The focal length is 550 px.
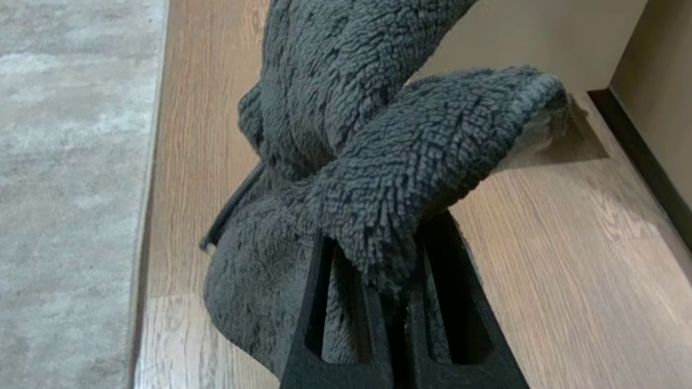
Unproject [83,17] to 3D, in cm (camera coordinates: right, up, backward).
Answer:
(-63.8, 43.0, -131.0)

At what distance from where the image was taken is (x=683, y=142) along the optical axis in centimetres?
89.5

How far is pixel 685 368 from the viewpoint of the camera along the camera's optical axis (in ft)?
2.587

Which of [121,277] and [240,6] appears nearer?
[121,277]

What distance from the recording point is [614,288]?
87.4 centimetres

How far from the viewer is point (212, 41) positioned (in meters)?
1.265

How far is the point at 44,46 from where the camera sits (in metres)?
1.237

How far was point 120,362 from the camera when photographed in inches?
30.17

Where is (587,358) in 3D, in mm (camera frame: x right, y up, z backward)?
(352, -240, -797)

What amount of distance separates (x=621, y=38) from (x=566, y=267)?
40.1 cm

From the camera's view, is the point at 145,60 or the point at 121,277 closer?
the point at 121,277

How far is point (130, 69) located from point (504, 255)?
0.873 meters

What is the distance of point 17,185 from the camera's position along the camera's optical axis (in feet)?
3.196

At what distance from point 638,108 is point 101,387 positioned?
99.7cm

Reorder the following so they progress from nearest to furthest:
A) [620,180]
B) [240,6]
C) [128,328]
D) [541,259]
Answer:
[128,328] < [541,259] < [620,180] < [240,6]

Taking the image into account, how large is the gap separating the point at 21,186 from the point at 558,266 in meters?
0.949

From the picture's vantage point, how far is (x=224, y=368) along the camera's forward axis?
0.772 m

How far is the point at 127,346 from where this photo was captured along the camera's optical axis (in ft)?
2.563

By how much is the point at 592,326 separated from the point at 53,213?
0.910 metres

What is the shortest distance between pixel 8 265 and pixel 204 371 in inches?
15.23

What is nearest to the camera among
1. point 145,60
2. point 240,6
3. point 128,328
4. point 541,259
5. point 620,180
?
point 128,328

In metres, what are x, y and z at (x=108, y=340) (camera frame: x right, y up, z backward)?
(-0.352, -0.215, -0.789)
